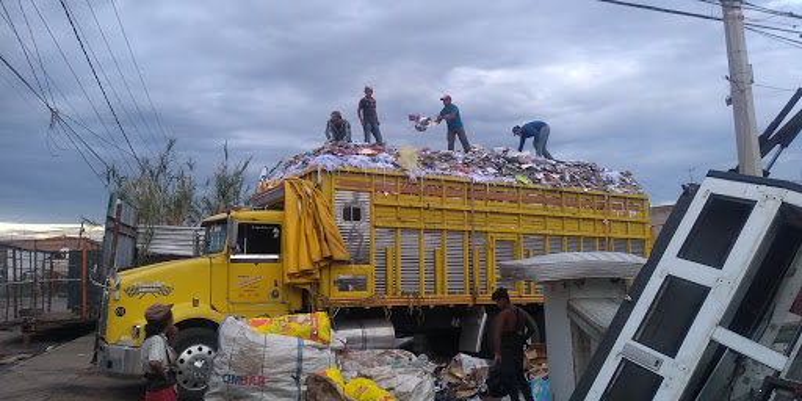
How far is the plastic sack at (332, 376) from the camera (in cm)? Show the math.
Opposite edges: (318, 372), (343, 389)
Real span ≈ 30.8 cm
Apparent span = √((343 − 318)² + (389 − 372)²) = 30 px
Focal length ≈ 650 px
Distance = focal length × real span ÷ apparent span = 650 × 30.8 ÷ 30 = 667.3 cm
